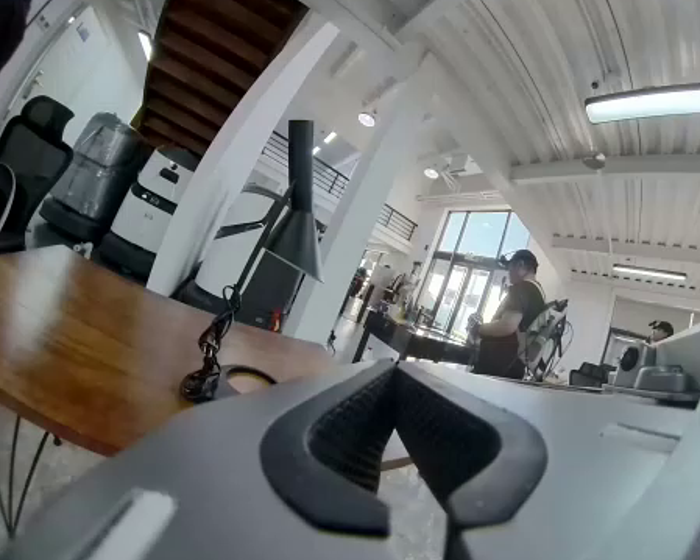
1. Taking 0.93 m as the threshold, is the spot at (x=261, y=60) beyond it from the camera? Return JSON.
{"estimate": true}
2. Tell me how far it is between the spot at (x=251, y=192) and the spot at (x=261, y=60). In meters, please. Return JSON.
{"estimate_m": 1.35}
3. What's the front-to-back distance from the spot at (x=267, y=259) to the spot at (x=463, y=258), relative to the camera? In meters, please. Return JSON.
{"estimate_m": 4.63}
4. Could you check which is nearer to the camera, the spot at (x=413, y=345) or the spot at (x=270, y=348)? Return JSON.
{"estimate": "spot at (x=270, y=348)"}
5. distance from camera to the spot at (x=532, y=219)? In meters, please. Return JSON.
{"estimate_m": 2.56}
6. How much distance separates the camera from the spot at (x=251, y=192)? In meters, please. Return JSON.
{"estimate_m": 1.53}
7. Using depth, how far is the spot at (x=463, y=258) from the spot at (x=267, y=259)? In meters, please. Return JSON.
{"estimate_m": 6.03}
